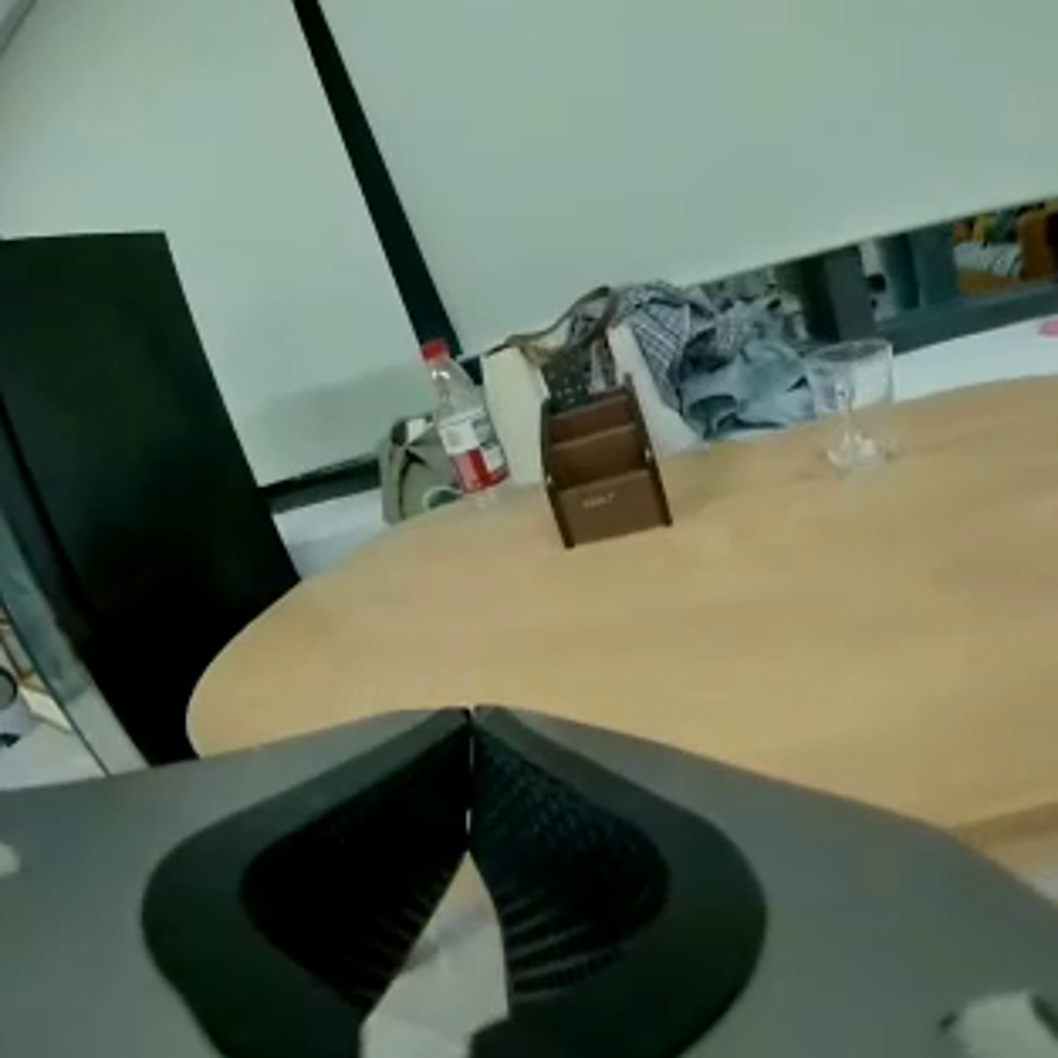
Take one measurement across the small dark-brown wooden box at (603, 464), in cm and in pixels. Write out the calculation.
True size ≈ 9.7 cm
Opposite edges: (544, 479), (649, 453)
Size in the image = √((649 - 544)² + (479 - 453)²) = 108 px
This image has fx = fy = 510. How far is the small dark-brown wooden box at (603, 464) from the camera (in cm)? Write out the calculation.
Distance from the camera = focal length × true size / size in the image = 510 × 9.7 / 108 = 45.8 cm
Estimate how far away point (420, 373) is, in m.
1.112
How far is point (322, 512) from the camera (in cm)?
131.5
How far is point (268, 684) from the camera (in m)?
0.406
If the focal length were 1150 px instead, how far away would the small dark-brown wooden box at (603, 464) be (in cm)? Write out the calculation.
Distance from the camera = focal length × true size / size in the image = 1150 × 9.7 / 108 = 103.3 cm
